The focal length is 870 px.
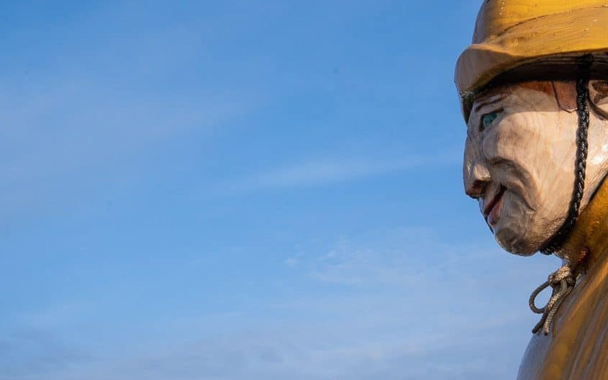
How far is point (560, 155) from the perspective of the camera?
6.16ft

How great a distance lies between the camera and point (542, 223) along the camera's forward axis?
74.9 inches

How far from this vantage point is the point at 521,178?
6.29ft

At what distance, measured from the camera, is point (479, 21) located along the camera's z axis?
2.07 m

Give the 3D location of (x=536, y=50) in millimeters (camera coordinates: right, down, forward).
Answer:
(480, -289, 1759)

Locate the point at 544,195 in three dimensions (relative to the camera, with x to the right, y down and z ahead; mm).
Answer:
(533, 11, 1883)

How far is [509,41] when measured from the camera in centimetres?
185

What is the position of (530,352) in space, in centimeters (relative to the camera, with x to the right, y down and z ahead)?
(56, 40, 210)

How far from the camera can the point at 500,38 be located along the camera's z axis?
1895mm

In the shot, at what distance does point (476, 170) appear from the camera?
6.75ft

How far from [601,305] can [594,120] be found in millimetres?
460

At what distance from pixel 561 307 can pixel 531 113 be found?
1.43 feet

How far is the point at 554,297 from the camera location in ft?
6.33

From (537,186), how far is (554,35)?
34cm

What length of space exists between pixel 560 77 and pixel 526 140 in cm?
16

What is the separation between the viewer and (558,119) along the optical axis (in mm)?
1884

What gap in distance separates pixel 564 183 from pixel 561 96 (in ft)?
0.64

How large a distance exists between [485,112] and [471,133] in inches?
3.7
